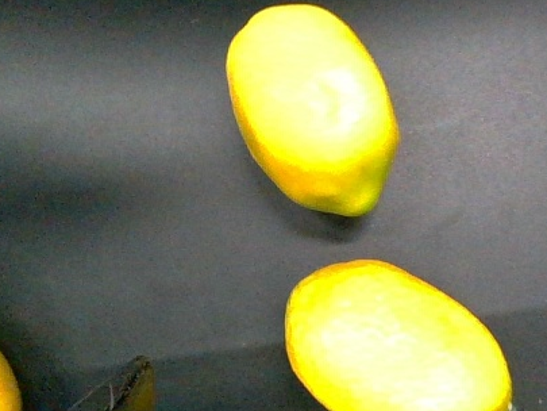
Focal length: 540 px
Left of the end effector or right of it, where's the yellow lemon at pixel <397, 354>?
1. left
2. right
2
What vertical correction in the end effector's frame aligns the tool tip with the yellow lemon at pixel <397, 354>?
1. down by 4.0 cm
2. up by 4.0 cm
1
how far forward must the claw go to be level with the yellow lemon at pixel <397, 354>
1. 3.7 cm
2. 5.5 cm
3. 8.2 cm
2
